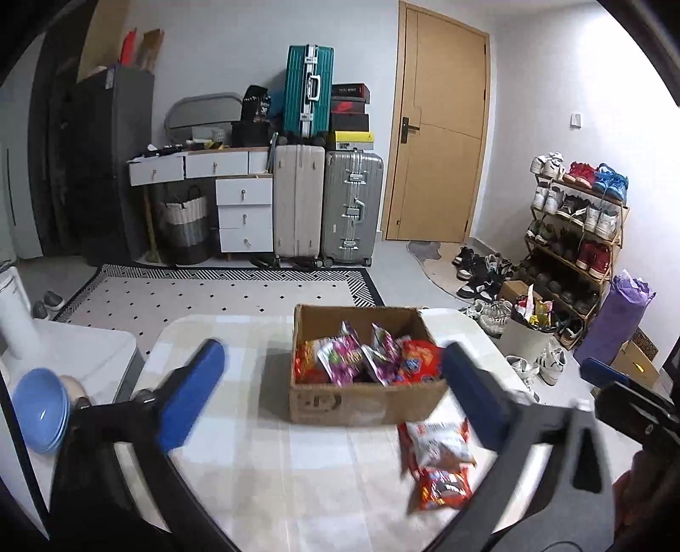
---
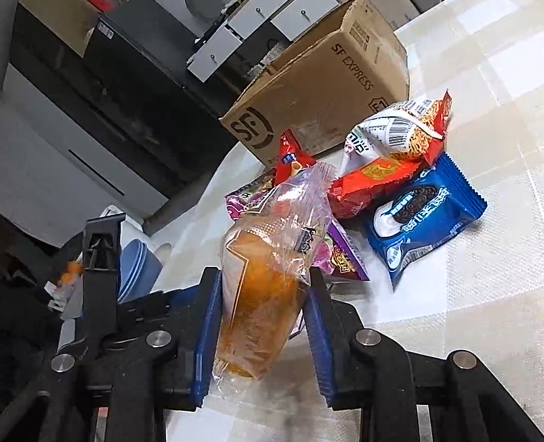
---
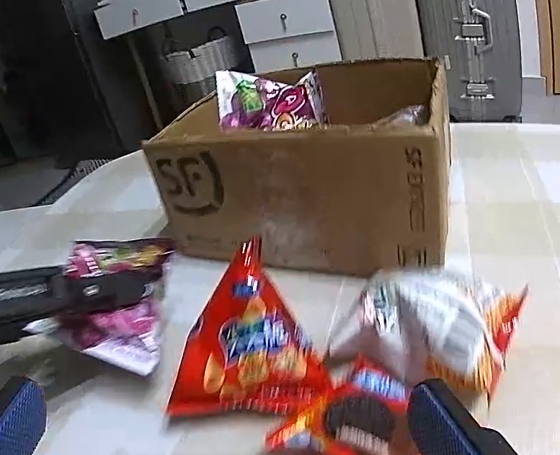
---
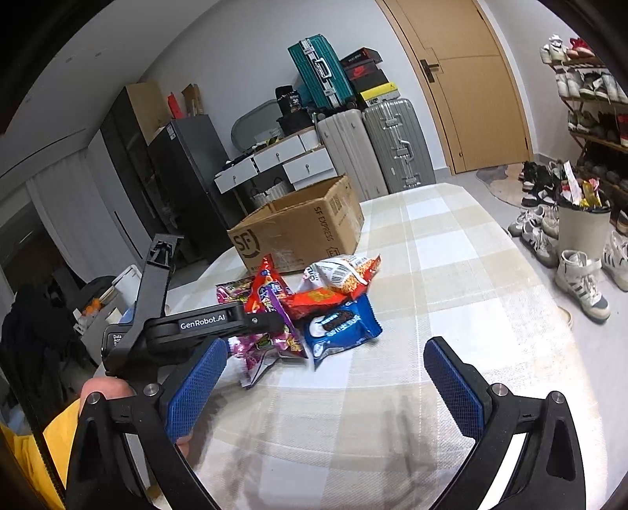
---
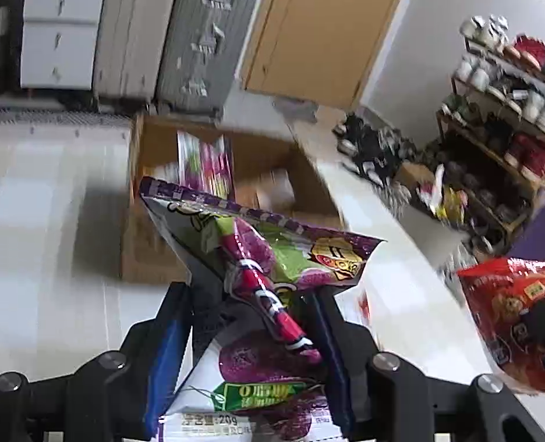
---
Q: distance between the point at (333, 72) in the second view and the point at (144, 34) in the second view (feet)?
Just about 7.4 feet.
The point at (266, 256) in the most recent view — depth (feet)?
0.4 feet or so.
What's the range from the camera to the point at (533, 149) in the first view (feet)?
Somewhere near 6.0 feet.
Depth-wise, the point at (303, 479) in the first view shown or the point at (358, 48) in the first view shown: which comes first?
It looks like the point at (303, 479) in the first view shown is nearer.
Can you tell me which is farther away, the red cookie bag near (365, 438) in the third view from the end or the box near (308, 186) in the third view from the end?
That's the box.
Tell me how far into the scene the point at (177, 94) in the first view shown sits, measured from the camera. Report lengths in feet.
Approximately 5.0 feet.
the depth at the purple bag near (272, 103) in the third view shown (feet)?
Close to 1.1 feet.
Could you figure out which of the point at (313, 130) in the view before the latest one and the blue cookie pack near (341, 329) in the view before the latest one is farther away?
It would be the point at (313, 130) in the view before the latest one.
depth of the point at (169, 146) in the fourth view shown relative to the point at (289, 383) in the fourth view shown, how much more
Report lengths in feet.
Around 5.0 feet, I think.
